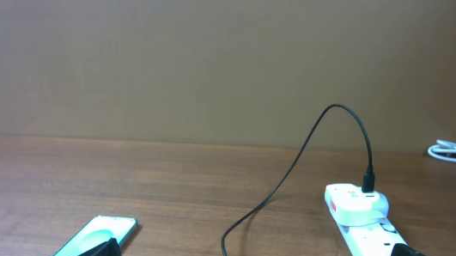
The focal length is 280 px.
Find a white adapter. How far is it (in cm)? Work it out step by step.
Position in the image: (359, 209)
Endpoints: (350, 251), (395, 230)
Size in the image = √((395 - 350)² + (251 - 230)²) = 50 px
True size ≈ 6.5 cm
Distance = focal length × true size / size in the image = 280 × 6.5 / 50 = 36.4 cm
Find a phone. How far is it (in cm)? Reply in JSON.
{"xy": [106, 227], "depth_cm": 37.4}
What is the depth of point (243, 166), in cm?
56.1
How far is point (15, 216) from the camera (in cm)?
40.9
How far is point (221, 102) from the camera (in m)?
0.62
